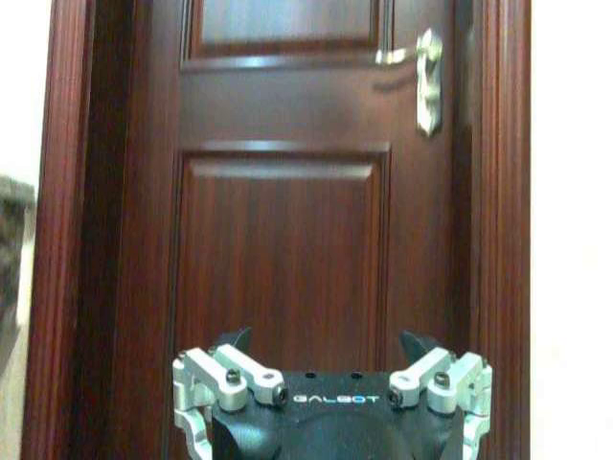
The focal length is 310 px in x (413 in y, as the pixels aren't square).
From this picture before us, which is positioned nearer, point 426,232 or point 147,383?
point 426,232

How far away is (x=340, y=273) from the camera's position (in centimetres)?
59.5

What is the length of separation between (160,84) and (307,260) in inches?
16.83

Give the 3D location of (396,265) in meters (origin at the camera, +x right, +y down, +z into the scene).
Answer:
(0.158, 0.045, 0.581)

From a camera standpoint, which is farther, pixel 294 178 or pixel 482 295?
pixel 294 178

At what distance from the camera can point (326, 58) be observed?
62.3cm

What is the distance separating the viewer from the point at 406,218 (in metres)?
0.583

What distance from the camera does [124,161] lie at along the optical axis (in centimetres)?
65.9

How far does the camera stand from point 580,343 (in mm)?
447

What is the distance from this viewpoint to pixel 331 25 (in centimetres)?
62.6

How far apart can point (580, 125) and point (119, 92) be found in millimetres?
829

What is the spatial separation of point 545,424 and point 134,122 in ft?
2.775

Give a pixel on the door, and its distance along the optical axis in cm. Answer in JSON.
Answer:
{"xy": [287, 241], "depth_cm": 61.3}

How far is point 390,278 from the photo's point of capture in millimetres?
582

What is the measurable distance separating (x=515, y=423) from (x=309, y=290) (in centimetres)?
35.3

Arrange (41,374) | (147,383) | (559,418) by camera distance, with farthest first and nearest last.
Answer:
(147,383) → (41,374) → (559,418)

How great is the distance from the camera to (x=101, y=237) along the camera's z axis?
60.6cm

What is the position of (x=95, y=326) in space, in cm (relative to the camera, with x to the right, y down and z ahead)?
(-41.8, 13.5, 59.8)
